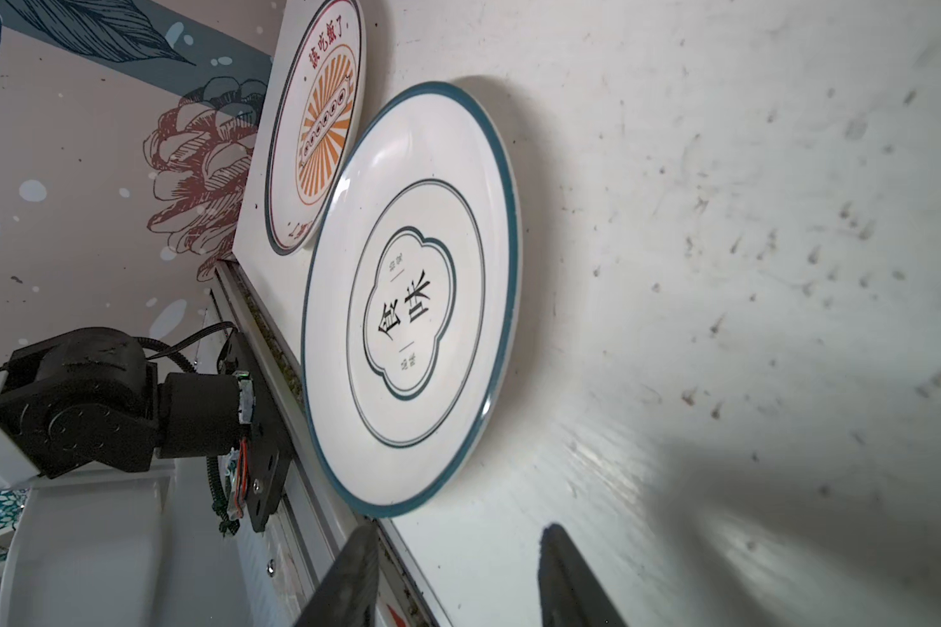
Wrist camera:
Along the camera's viewing axis, the plate located at column 322, row 93 is 339 mm out.
The planar move that aligns the end effector with the plate located at column 322, row 93 is 103 mm to the left and 72 mm up.
